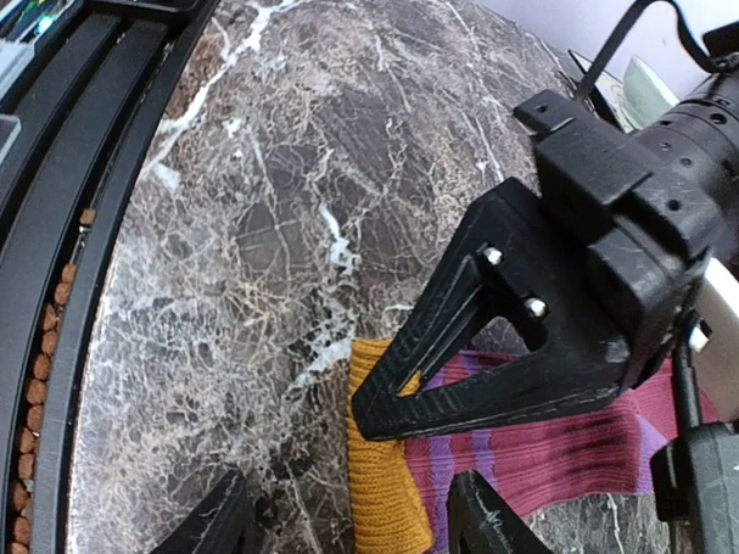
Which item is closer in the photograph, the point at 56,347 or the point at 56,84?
the point at 56,347

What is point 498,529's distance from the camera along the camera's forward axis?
2.62 inches

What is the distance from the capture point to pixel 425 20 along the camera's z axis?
1.029 ft

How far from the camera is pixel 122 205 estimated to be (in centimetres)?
13.3

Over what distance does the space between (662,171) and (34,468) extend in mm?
182

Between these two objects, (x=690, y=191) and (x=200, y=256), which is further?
(x=200, y=256)

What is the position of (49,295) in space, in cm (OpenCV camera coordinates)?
(-10.6, 0.6, 11.0)

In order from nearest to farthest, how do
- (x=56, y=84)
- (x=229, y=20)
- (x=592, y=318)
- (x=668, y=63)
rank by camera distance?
(x=592, y=318) < (x=56, y=84) < (x=229, y=20) < (x=668, y=63)

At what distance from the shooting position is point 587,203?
0.276ft

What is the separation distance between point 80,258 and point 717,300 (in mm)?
187

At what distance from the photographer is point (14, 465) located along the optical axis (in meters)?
0.08

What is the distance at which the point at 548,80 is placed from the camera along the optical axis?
0.37 meters

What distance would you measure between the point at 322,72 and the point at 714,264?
209 millimetres

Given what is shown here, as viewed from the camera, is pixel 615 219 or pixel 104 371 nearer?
pixel 615 219

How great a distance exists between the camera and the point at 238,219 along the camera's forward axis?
0.496 feet

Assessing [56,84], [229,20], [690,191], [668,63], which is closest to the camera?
[690,191]

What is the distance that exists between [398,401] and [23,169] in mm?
161

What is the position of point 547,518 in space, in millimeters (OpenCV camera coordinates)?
(78, 104, 149)

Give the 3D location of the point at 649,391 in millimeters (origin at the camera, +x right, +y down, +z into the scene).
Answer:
(167, 67, 204)

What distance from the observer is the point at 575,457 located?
161mm

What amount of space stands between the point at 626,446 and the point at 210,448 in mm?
178

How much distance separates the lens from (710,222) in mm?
66

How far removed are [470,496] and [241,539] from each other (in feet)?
0.18
